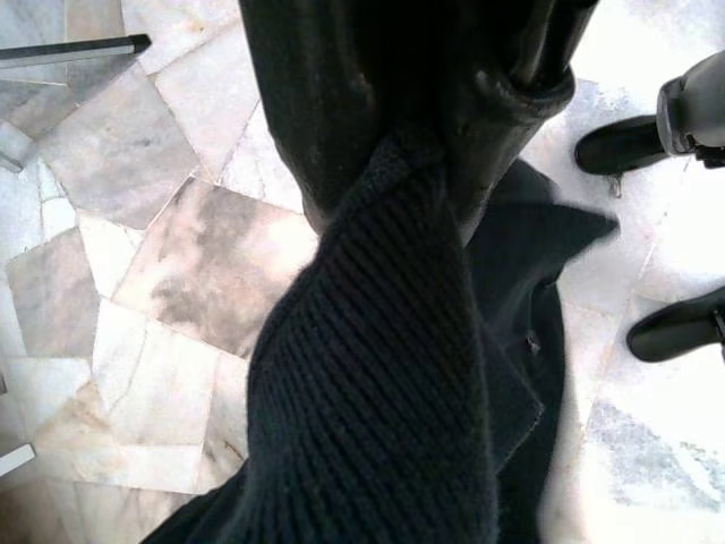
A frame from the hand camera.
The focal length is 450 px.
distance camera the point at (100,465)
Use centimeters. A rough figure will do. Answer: 100 centimeters or so.
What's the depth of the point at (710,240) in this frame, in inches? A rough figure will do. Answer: 24 inches from the camera.
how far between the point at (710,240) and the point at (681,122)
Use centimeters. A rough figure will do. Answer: Roughly 35 centimeters in a straight line.
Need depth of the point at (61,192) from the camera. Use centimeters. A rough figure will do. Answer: Roughly 92 centimeters from the viewpoint.
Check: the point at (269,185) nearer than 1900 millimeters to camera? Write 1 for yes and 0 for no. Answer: 1
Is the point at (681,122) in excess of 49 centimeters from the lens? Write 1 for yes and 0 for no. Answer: 0
